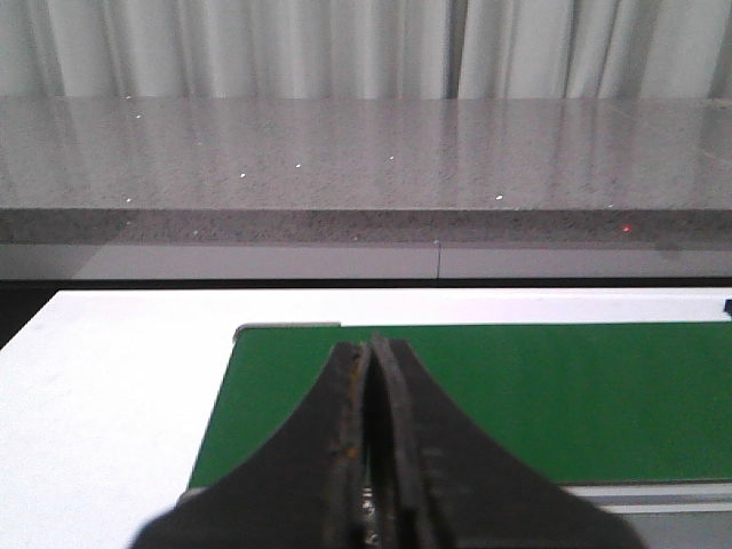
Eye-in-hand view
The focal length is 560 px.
What's the distance to the spot at (176,77) from the camera position, in cm? Just the number.
115.6
Could you estimate how far the spot at (156,245) is from the camera, in cm? Just the number.
60.2
Please tell me whether the spot at (678,41) or the spot at (611,177) is farther from the camera.
spot at (678,41)
Please tell me the depth of the spot at (575,280) as seen from the camera. Give it in cm. Just the number.
62.6
Pick the farther one: the spot at (625,335) or the spot at (440,287).
spot at (440,287)
What's the as-the-crow-flies distance from the spot at (678,41) to the spot at (176,77), in cm? Just the number.
100.7
